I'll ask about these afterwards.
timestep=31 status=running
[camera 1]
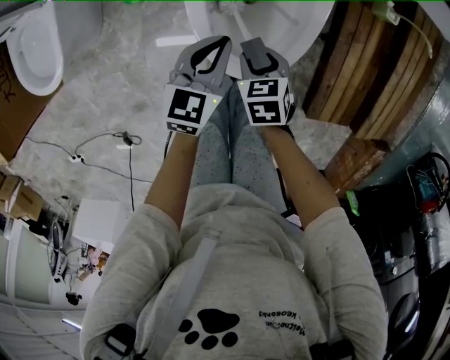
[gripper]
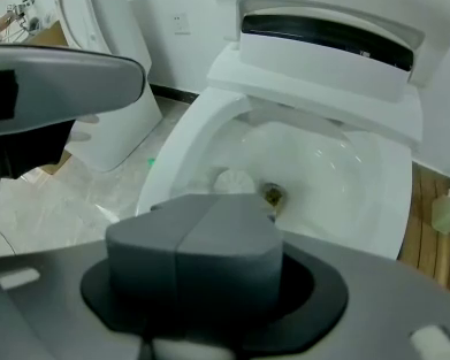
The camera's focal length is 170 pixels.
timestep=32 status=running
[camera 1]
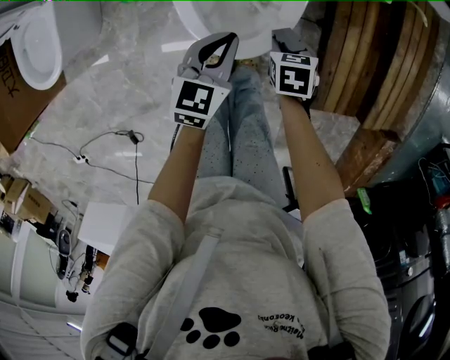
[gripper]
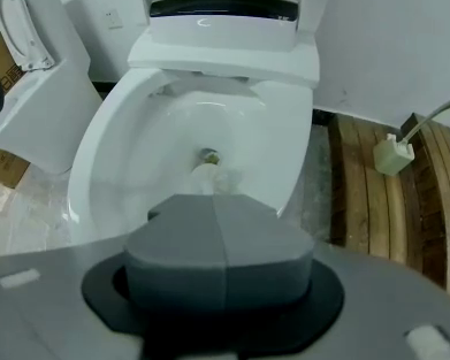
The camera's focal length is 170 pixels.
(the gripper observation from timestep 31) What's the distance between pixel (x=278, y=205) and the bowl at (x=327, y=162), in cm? 17.1 centimeters
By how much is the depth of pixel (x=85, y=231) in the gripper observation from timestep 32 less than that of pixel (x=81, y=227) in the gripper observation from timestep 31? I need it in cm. 45.9 centimeters
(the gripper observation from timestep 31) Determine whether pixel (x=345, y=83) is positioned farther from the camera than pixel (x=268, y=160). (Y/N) N
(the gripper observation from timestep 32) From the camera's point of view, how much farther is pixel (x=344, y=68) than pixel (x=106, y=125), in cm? 18.8 centimeters
